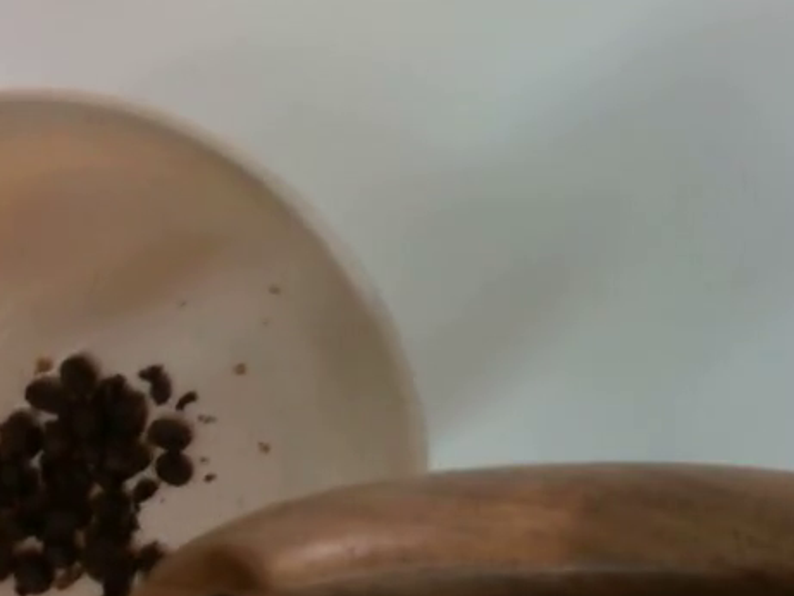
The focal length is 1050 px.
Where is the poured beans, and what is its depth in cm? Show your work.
Location: (81, 472)
Opposite edges: (56, 587), (109, 373)
Span in the image = sqrt((109 - 56)**2 + (587 - 373)**2) = 220 px
Actual span ~ 6.0 cm
Distance = focal length * actual span / span in the image = 1050 * 6.0 / 220 = 28.6 cm
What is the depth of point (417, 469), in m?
0.337
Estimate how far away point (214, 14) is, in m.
0.347
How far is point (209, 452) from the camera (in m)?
0.302
